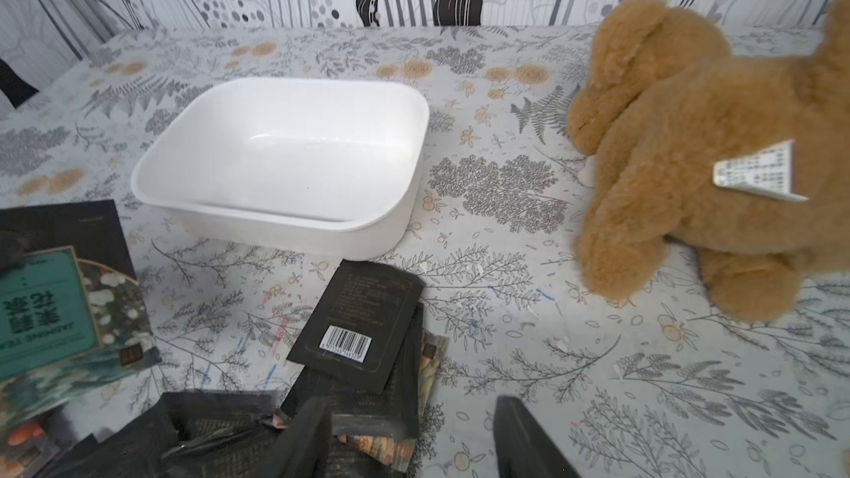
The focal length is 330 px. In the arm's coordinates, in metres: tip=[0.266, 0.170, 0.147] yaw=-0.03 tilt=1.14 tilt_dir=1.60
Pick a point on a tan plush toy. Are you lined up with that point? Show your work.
Tan plush toy: at (718, 105)
Where the gripper would land if it went straight down: (441, 466)
Gap right in the picture ≈ 0.149 m
Gap up in the picture ≈ 0.129 m
Picture right, in the arm's axes = (cos(yaw), sin(yaw)) = (cos(-0.03), sin(-0.03)) = (1.000, -0.030)
Picture up, in the arm's axes = (-sin(yaw), cos(yaw)) = (0.030, 1.000)
Move = gap right · picture right + gap up · picture up = 0.149 · (1.000, -0.030) + 0.129 · (0.030, 1.000) = (0.153, 0.125) m
Target = tip + move = (0.266, 0.170) + (0.153, 0.125) = (0.419, 0.295) m
Length of the move = √(0.153² + 0.125²) = 0.198 m
Lined up (within 0.02 m)? 0.198 ≥ 0.02, so no
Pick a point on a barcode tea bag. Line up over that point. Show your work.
Barcode tea bag: at (353, 333)
Where the gripper would land if it went straight down: (441, 466)
Gap right in the picture ≈ -0.059 m
Gap up in the picture ≈ 0.071 m
Picture right, in the arm's axes = (cos(yaw), sin(yaw)) = (cos(-0.03), sin(-0.03)) = (1.000, -0.030)
Picture up, in the arm's axes = (-sin(yaw), cos(yaw)) = (0.030, 1.000)
Move = gap right · picture right + gap up · picture up = -0.059 · (1.000, -0.030) + 0.071 · (0.030, 1.000) = (-0.057, 0.073) m
Target = tip + move = (0.266, 0.170) + (-0.057, 0.073) = (0.209, 0.243) m
Length of the move = √((-0.057)² + 0.073²) = 0.093 m
Lined up before the move (within 0.02 m)? 0.093 ≥ 0.02, so no
